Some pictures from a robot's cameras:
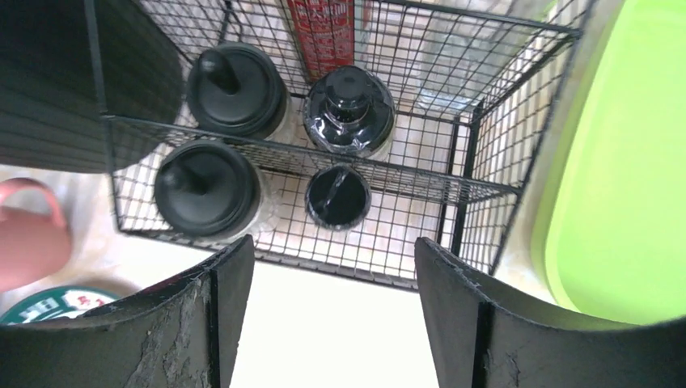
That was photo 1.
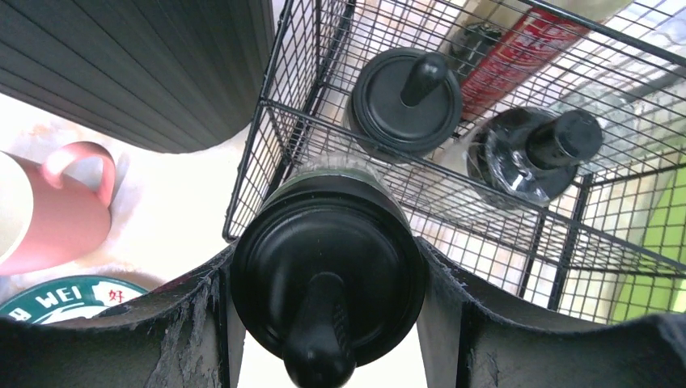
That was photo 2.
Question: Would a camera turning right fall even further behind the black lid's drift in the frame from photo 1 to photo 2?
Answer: no

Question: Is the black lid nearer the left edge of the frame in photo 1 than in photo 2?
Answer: yes

